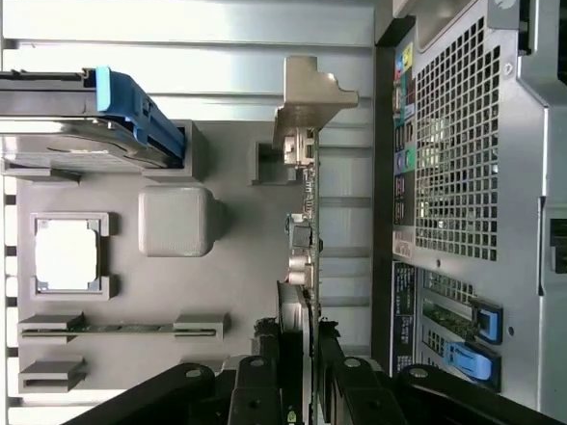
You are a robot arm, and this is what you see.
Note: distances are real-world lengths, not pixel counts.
The Euclidean distance from pixel 387,141 to pixel 530,74 measures 13.6 centimetres.
Measured from the camera, pixel 396,66 sits behind pixel 530,74 by 13.0 centimetres.
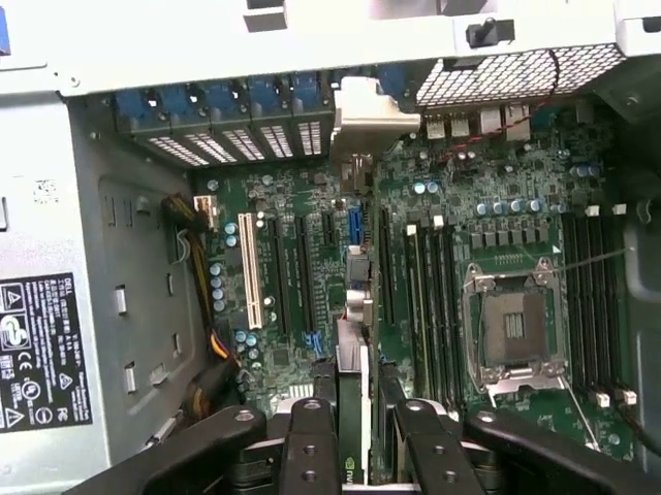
The Euclidean distance from pixel 23,139 to pixel 166,27 measures 20.7 centimetres.
Measured from the camera, pixel 166,27 sits behind pixel 320,477 by 24.9 centimetres.
